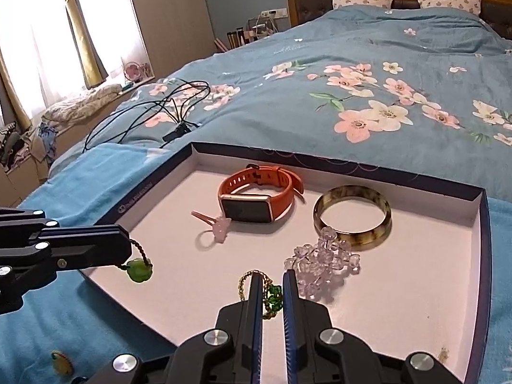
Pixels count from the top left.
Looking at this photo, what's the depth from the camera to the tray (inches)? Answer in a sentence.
The tray sits 6.5 inches from the camera.

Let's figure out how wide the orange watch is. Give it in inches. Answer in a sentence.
The estimated width of the orange watch is 2.7 inches.

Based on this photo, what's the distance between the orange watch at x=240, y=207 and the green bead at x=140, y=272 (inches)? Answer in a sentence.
Measured point to point, the orange watch at x=240, y=207 and the green bead at x=140, y=272 are 4.1 inches apart.

